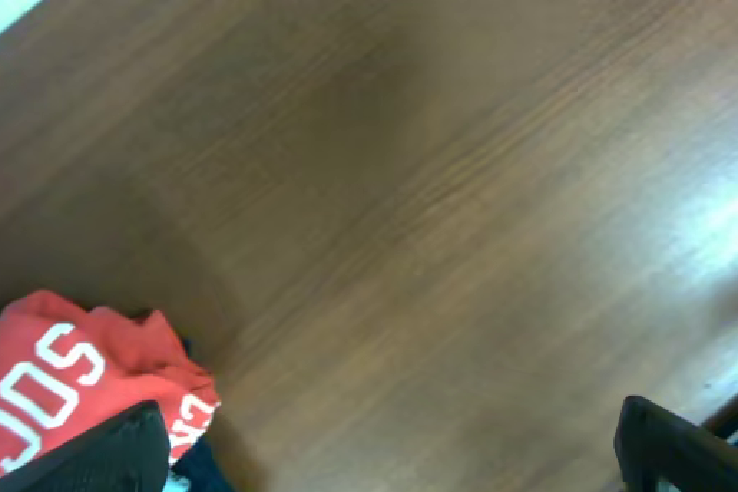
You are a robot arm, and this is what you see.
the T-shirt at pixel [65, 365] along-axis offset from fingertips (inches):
7.8
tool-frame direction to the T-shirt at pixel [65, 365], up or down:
down
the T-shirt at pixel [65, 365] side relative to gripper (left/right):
left
